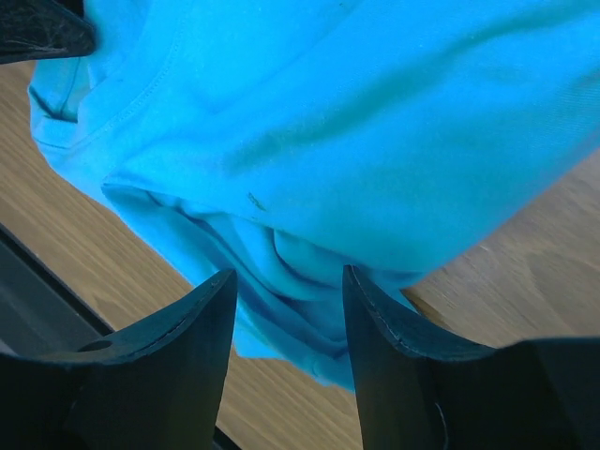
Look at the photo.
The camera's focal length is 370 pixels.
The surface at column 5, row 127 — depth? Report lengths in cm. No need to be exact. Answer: 26
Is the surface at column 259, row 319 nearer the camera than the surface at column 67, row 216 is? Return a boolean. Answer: True
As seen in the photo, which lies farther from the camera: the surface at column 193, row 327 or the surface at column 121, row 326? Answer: surface at column 121, row 326
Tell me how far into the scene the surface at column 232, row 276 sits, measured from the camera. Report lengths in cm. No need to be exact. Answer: 14
